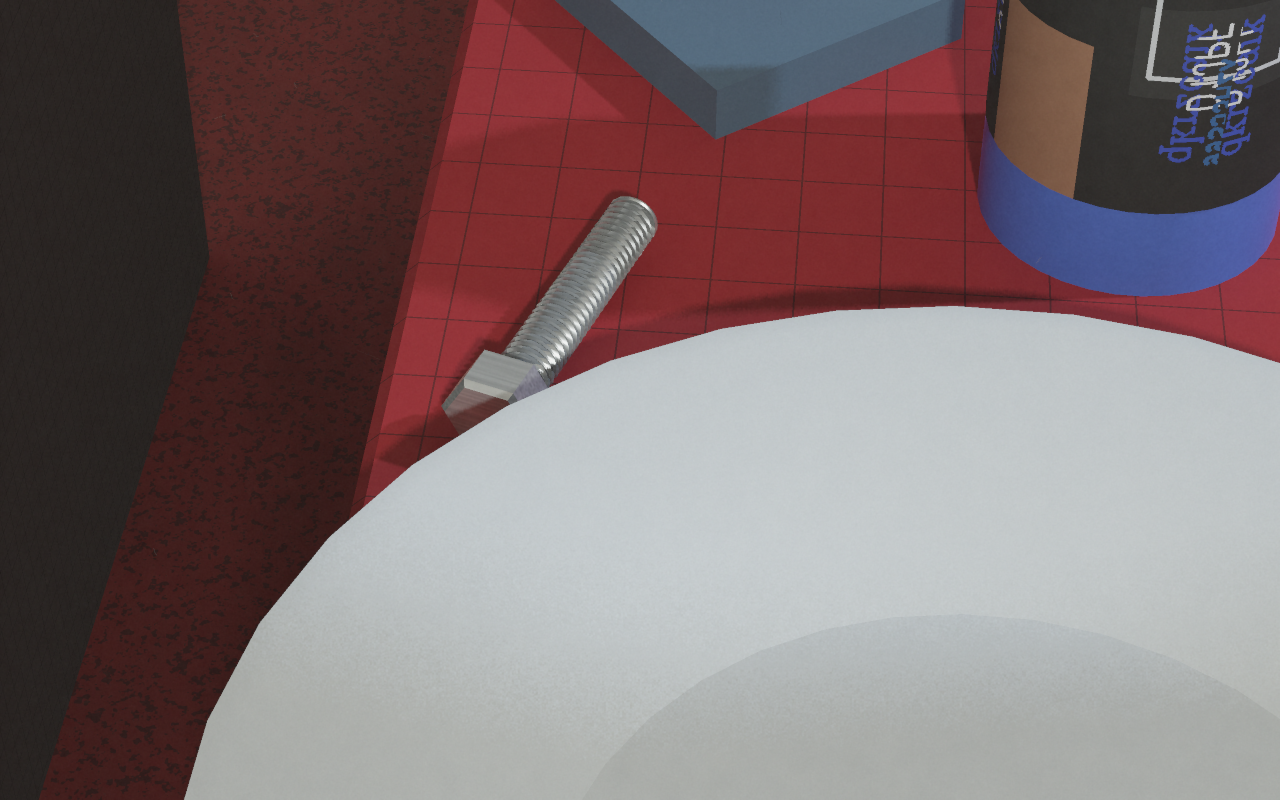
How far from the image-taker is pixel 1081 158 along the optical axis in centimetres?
38.6

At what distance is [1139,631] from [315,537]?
3.333 ft

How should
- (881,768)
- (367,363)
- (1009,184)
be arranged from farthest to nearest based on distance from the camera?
(367,363), (1009,184), (881,768)

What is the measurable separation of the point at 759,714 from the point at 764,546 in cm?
2.4

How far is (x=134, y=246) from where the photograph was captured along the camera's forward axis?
4.350ft

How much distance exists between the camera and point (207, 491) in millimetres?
1359

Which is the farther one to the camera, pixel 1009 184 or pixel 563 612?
pixel 1009 184

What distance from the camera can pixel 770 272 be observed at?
1.319 feet

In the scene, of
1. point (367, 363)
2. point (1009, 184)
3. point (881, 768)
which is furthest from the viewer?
point (367, 363)

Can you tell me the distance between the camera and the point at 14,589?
1158mm

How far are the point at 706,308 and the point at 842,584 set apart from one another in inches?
2.46

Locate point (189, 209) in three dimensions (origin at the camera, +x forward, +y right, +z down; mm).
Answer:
(1437, -232, -98)

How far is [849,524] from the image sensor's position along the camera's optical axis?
351 millimetres

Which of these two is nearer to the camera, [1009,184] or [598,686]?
[598,686]

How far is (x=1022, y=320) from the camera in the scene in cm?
36.2

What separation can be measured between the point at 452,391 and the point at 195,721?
908mm

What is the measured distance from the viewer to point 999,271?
0.403 metres

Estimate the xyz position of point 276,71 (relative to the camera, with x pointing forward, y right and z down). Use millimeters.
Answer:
(1617, -210, -190)

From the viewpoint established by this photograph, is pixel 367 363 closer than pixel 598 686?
No

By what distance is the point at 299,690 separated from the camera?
1.039ft

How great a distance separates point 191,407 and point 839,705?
109.7 centimetres

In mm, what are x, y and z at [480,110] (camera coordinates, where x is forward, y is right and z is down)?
(431, -25, -45)

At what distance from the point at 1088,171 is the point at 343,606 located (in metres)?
0.127
